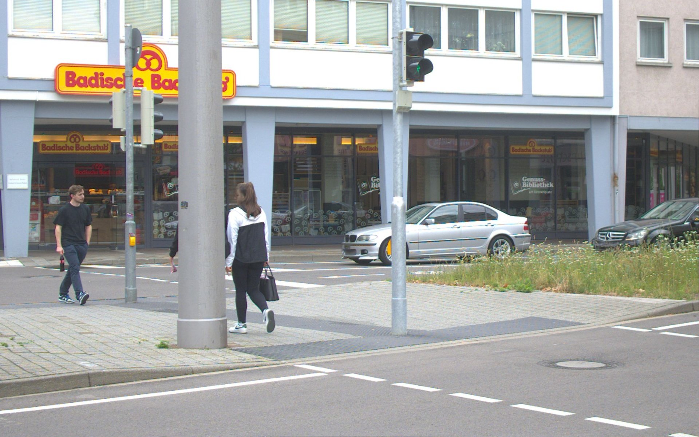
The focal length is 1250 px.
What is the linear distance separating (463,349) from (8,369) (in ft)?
14.8

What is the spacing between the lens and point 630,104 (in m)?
36.3

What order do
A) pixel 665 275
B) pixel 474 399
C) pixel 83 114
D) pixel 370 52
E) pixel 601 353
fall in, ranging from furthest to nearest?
pixel 370 52
pixel 83 114
pixel 665 275
pixel 601 353
pixel 474 399

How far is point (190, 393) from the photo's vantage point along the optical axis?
9.94 m

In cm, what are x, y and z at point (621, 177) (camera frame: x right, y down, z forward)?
(803, -106, 3652)

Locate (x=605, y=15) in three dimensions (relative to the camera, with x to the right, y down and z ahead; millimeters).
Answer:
(7457, -5687, 36023)

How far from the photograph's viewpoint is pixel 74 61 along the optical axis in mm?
30113

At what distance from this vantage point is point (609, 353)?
486 inches

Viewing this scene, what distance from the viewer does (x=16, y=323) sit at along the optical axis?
1503cm

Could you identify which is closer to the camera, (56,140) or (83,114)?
(83,114)

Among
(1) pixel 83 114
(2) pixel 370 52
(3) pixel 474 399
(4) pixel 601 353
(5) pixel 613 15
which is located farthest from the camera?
(5) pixel 613 15

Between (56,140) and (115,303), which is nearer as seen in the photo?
(115,303)

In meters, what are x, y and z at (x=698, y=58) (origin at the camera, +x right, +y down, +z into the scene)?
(10.57, -4.65, 37.56)

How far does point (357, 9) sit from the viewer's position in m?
33.0

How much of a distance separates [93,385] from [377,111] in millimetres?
23968

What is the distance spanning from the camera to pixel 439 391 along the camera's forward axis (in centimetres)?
998

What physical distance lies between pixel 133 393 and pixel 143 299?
345 inches

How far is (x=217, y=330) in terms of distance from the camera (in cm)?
1229

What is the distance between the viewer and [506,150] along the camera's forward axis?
1618 inches

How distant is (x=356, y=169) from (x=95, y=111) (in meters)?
14.4

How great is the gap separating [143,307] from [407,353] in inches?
258

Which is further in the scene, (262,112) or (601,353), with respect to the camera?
(262,112)

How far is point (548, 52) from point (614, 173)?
410cm
